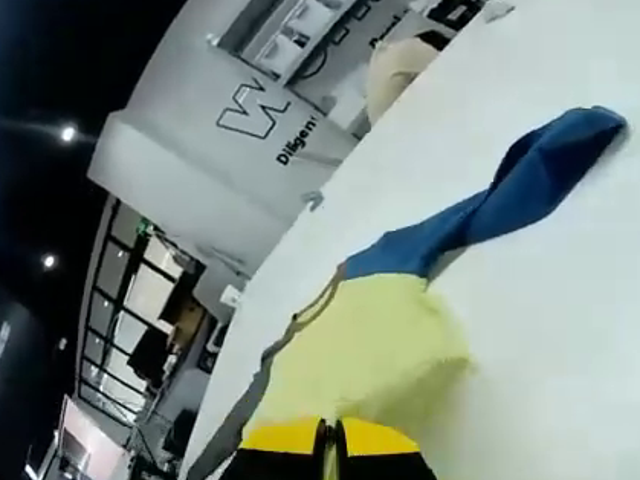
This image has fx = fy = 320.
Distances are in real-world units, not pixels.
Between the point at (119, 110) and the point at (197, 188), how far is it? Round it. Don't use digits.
Four feet.

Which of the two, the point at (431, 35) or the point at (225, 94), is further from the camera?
The point at (225, 94).

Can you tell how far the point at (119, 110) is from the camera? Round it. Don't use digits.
Eight feet.

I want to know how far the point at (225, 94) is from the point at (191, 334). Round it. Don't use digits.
Seven feet.

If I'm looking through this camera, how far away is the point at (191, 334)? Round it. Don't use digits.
Seven feet.

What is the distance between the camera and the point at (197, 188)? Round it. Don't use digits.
Eight feet.

